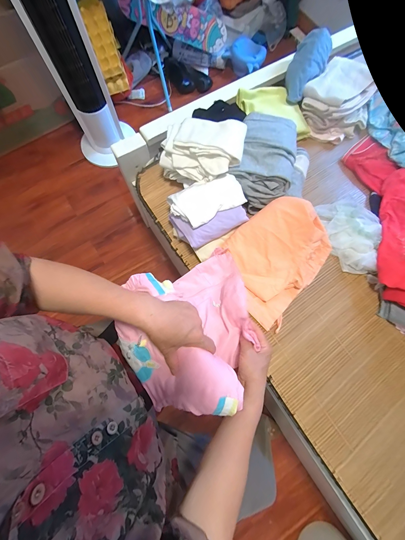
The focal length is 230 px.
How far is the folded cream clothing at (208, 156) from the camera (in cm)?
62.3
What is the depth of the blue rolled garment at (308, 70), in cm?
71.6
